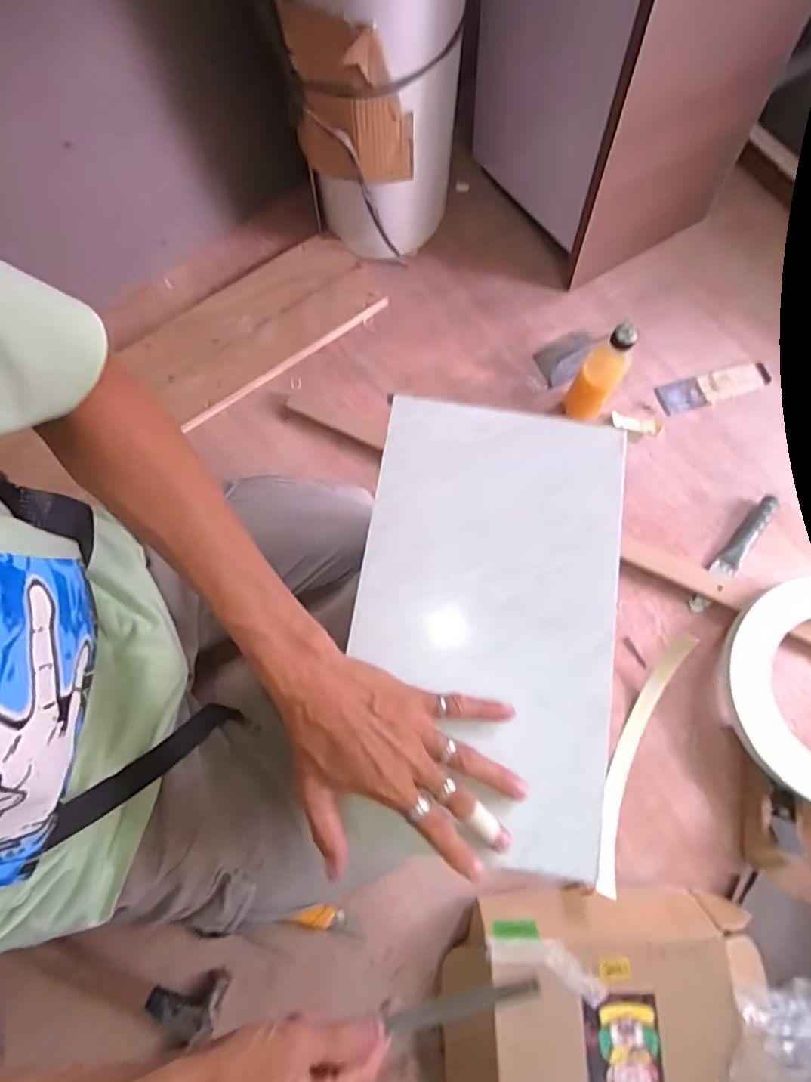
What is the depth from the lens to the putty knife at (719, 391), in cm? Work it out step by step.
Edge pixels: (659, 403), (769, 372)
Physical span parallel to the image plane ≈ 18.6 cm
Span in pixels = √((769 - 659)² + (403 - 372)²) = 114 px
Focal length ≈ 530 px
Depth = focal length × physical span / span in pixels = 530 × 18.6 / 114 = 86.5 cm
